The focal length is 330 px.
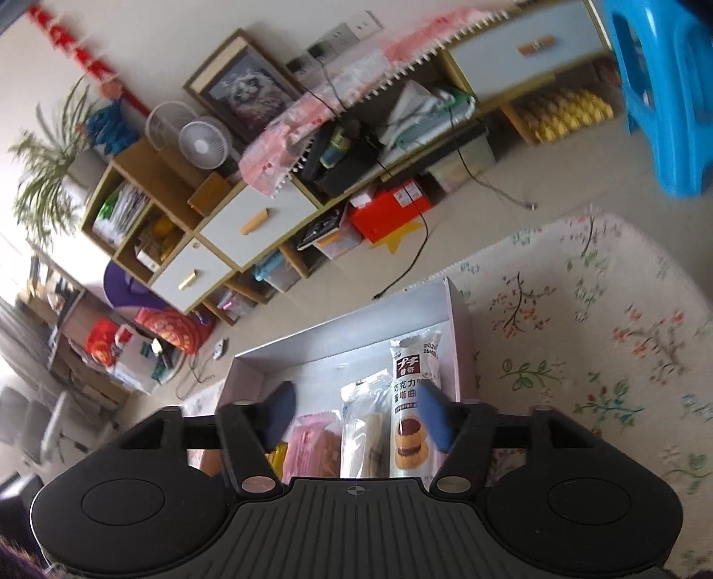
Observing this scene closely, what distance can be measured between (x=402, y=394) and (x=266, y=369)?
192 millimetres

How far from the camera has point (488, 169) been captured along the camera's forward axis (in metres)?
0.860

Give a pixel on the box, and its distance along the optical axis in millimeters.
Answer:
[464, 352], 197 millimeters

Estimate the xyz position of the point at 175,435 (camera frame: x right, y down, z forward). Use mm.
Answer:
(-45, 32, 70)

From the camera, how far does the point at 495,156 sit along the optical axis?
0.877 metres

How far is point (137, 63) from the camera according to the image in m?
0.741

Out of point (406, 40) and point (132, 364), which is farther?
point (132, 364)

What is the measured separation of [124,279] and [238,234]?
0.651 meters

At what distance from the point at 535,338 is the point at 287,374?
9.53 inches

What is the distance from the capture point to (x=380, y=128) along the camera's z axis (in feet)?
2.679

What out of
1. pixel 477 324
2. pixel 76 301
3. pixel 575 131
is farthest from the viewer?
pixel 76 301

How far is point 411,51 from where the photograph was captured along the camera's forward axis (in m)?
0.625

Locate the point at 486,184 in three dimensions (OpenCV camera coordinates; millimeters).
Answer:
(357, -340, 833)

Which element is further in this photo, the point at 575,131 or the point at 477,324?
the point at 575,131

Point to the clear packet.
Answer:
(363, 423)

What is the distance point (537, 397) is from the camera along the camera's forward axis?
0.576ft

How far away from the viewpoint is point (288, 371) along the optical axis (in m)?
0.340

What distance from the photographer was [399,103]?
0.759 metres

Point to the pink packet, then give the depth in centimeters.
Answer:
[312,446], 22.7 centimeters

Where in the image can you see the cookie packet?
[412, 401]

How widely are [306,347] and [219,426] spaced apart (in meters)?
0.230
